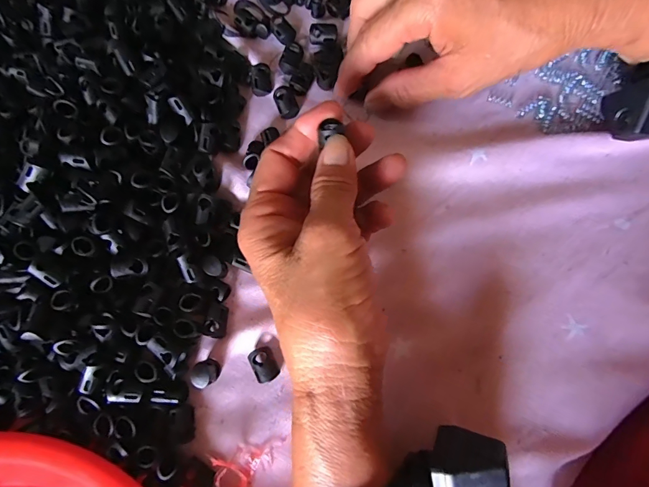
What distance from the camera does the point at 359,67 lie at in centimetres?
23.0

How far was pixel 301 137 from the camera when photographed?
20.2 cm

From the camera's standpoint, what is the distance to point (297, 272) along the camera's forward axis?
0.16m

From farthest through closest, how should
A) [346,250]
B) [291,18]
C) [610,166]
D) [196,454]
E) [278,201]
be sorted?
[291,18], [610,166], [196,454], [278,201], [346,250]

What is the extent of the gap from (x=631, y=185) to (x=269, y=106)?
0.24m

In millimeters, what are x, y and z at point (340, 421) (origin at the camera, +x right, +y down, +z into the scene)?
(6, 72, 154)

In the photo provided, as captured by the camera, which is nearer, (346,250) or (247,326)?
(346,250)

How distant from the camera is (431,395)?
218mm

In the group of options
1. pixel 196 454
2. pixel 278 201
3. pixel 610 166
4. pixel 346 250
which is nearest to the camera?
pixel 346 250

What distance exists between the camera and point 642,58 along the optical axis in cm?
22.0

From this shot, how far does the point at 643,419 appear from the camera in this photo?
23.3 centimetres

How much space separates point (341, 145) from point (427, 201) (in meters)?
0.08

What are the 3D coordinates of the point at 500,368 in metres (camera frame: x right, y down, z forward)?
(0.101, 0.072, 0.223)

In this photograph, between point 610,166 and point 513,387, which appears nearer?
point 513,387

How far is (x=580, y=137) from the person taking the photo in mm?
245

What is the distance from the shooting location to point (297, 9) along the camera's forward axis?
29.0cm

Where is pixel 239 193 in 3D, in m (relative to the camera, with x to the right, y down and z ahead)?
(-0.056, -0.033, 0.251)

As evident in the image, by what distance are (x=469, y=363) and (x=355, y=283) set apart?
0.11 m

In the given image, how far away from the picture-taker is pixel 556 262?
235mm

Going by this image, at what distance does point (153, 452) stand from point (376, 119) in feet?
0.80

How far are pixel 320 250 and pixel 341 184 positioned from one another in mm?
42

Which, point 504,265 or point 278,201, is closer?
point 278,201

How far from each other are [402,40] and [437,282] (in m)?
0.14
